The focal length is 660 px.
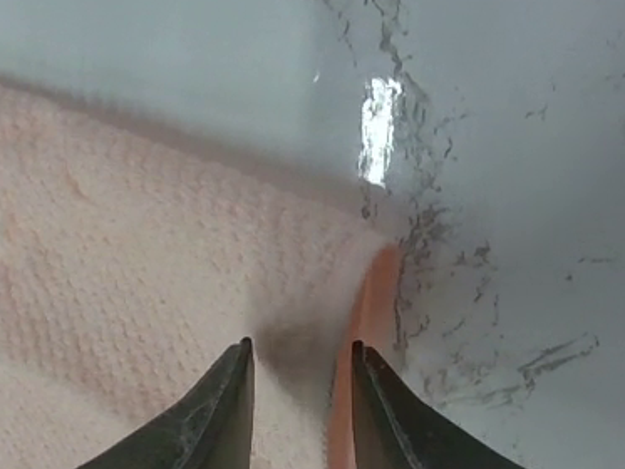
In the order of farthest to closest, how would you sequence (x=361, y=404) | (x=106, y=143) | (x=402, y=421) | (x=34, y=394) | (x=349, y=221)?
(x=34, y=394) → (x=106, y=143) → (x=349, y=221) → (x=361, y=404) → (x=402, y=421)

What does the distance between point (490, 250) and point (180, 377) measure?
0.306 ft

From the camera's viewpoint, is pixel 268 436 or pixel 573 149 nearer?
pixel 573 149

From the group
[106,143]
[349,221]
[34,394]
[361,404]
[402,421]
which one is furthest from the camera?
[34,394]

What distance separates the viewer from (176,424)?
0.097 meters

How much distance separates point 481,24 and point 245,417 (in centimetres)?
9.1

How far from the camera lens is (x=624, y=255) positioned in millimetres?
131

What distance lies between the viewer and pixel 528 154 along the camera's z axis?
135mm

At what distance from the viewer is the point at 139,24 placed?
169mm

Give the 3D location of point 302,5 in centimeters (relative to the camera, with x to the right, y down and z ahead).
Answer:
(-0.2, -5.1, 14.9)

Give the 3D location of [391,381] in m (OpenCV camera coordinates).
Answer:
(0.014, 0.027, 0.118)

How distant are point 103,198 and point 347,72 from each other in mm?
77

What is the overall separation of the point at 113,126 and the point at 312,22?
0.065 meters

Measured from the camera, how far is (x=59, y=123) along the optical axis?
0.183m

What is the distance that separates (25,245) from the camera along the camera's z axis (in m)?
0.198

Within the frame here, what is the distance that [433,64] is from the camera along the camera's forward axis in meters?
0.139

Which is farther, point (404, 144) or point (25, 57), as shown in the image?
point (25, 57)

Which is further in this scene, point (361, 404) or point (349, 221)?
point (349, 221)

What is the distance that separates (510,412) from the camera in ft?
0.493

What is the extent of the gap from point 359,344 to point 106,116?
95mm

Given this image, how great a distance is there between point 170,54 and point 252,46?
0.024 m

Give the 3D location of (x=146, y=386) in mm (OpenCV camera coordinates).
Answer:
(-48, 44, 187)

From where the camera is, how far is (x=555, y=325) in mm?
141
